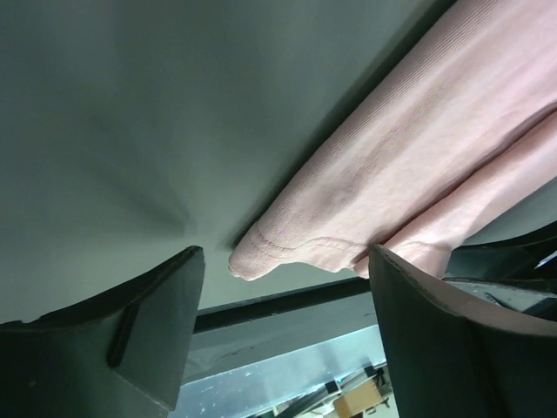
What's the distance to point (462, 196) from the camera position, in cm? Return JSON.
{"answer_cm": 20.6}
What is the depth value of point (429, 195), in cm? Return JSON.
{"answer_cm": 20.5}
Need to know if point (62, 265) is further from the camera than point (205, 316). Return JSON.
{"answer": false}
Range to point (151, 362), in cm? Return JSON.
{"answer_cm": 9.3}
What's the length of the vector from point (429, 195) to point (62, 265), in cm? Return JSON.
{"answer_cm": 19.5}
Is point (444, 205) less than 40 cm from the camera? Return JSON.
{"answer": true}
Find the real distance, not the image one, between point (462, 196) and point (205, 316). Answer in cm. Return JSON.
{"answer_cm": 19.5}
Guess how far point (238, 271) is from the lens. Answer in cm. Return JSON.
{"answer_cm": 17.1}
